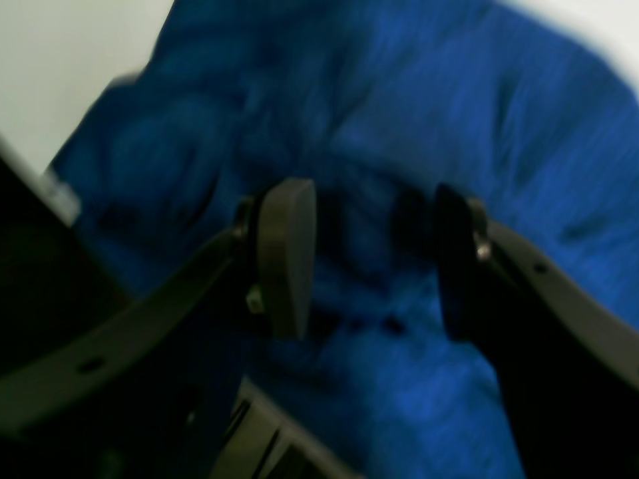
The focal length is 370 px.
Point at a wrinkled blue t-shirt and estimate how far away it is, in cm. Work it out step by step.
Pixel: (382, 97)
Endpoints: (308, 427), (597, 58)
Apparent span = sqrt((597 - 308)^2 + (427 - 58)^2) = 469 px
Physical span ≈ 22.1 cm
Depth = focal length * physical span / apparent span = 370 * 22.1 / 469 = 17.4 cm
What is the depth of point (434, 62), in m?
0.160
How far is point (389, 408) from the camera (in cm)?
17.9
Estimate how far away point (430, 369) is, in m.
0.175
